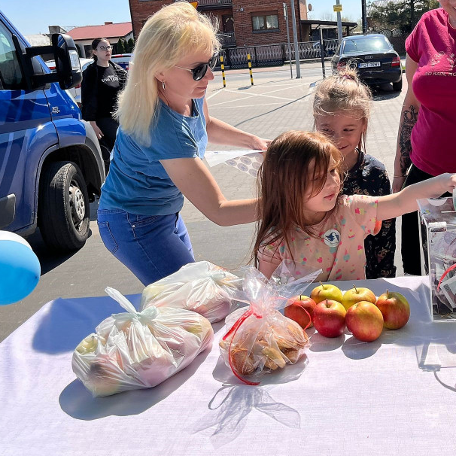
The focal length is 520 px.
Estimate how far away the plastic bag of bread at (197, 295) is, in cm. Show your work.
Opposite edges: (151, 283), (240, 301)
Real size ≈ 30.2 cm
Apparent size = √((240 − 151)² + (301 − 283)²) = 91 px
Distance from the camera = focal length × real size / apparent size = 520 × 30.2 / 91 = 172.6 cm
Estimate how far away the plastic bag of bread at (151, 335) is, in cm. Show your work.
Opposite edges: (76, 346), (210, 345)
Real size ≈ 36.5 cm
Apparent size = √((210 − 76)² + (346 − 345)²) = 134 px
Distance from the camera = focal length × real size / apparent size = 520 × 36.5 / 134 = 141.6 cm
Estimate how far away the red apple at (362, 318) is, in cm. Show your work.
Opposite edges: (364, 300), (364, 342)
Real size ≈ 12.2 cm
Apparent size = 342 − 300 = 42 px
Distance from the camera = focal length × real size / apparent size = 520 × 12.2 / 42 = 151.0 cm
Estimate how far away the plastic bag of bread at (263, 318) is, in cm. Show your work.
Opposite edges: (252, 266), (252, 385)
Real size ≈ 32.6 cm
Apparent size = 385 − 266 = 119 px
Distance from the camera = focal length × real size / apparent size = 520 × 32.6 / 119 = 142.5 cm
